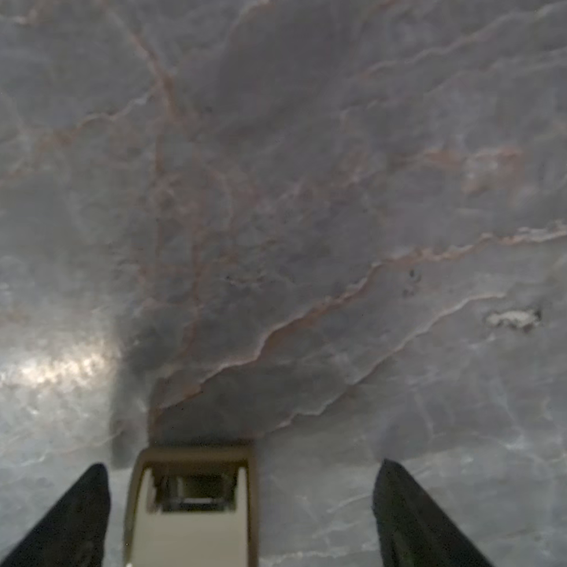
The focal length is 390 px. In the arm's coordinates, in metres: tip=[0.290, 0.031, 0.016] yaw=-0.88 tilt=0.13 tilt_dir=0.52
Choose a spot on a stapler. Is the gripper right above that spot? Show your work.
Stapler: at (190, 531)
Going straight down, the gripper lands at: (243, 490)
Gap right in the image ≈ -0.010 m
Gap up in the image ≈ 0.010 m (as if seen from straight overhead; perspective puts the point's pixel below the landing spot)
Image right, in the arm's axes = (cos(yaw), sin(yaw)) = (cos(-0.88), sin(-0.88)) = (0.637, -0.771)
Image up, in the arm's axes = (-sin(yaw), cos(yaw)) = (0.771, 0.637)
Move = gap right * image right + gap up * image up = -0.010 * (0.637, -0.771) + 0.010 * (0.771, 0.637) = (0.001, 0.014) m
Target = tip + move = (0.290, 0.031) + (0.001, 0.014) = (0.291, 0.045) m
Length of the move = sqrt(0.001^2 + 0.014^2) = 0.014 m
Lined up (within 0.02 m)? 0.014 < 0.02, so yes
